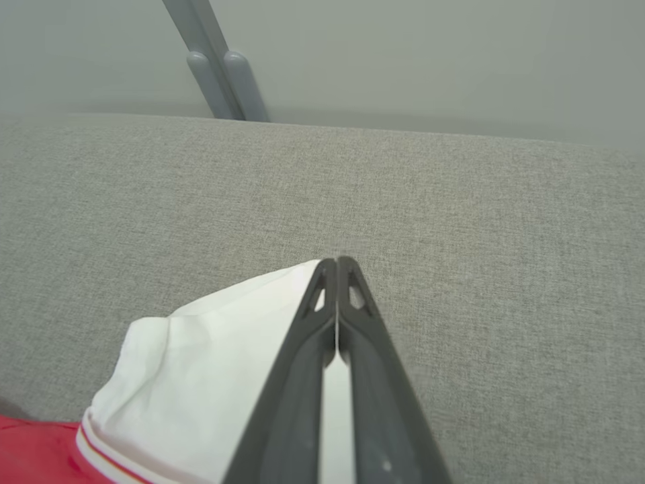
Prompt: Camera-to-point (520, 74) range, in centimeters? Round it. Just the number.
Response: 44

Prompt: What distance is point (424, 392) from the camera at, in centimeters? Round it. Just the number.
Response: 16

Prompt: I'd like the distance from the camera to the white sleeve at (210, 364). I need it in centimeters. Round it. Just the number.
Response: 17

